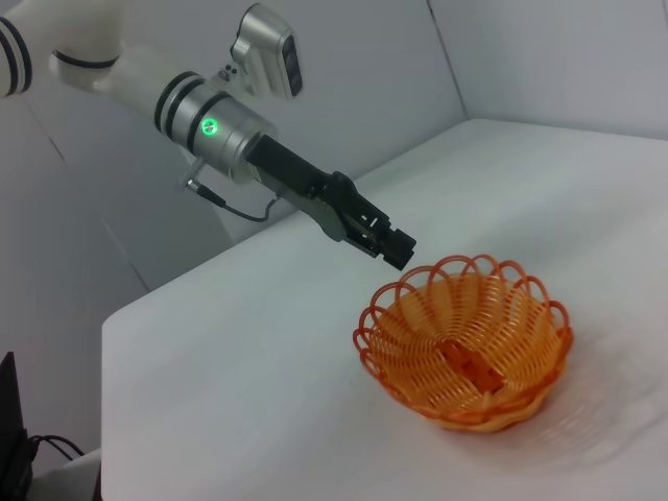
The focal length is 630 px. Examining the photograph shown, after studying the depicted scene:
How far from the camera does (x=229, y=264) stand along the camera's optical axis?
0.907 metres

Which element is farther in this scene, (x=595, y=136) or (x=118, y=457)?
(x=595, y=136)

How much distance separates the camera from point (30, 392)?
4.612 ft

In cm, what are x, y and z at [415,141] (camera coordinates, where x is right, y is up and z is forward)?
(12.0, 17.8, 101.7)

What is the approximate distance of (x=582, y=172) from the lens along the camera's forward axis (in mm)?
681

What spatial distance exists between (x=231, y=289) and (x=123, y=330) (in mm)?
165

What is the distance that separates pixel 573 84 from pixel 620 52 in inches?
3.63

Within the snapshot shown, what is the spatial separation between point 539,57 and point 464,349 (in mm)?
470

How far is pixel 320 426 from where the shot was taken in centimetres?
50.0

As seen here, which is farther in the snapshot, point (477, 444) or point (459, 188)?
point (459, 188)

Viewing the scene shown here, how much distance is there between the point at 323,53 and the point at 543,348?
62.7 cm

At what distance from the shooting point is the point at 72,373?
1421 millimetres

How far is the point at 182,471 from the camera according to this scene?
0.526m

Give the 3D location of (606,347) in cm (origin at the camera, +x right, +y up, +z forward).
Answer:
(18.5, -6.6, 44.4)

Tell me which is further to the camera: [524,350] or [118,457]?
[118,457]

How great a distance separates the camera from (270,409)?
21.57 inches

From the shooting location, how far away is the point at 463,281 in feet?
1.674

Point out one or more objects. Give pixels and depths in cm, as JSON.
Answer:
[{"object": "grey wall", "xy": [366, 95], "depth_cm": 96.9}]
